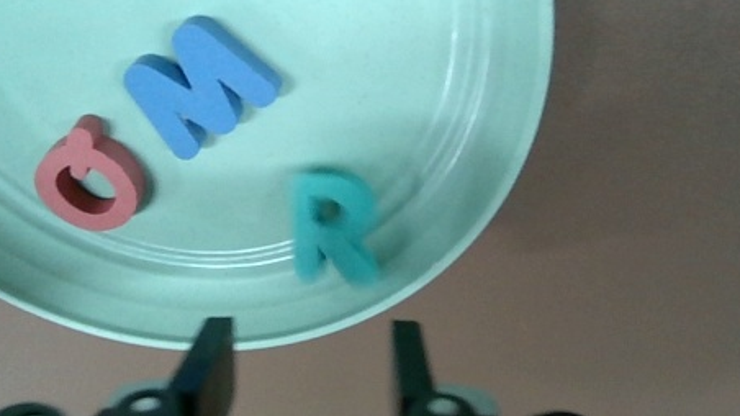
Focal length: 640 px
Q: How far should the jaws open to grab the blue letter @ (187, 102)?
Options: 7.0 cm | 3.5 cm | 14.1 cm | 1.7 cm
A: 3.5 cm
Q: distance from camera to the blue letter @ (187, 102)?
Options: 17.6 cm | 33.2 cm | 118.0 cm | 62.6 cm
A: 17.6 cm
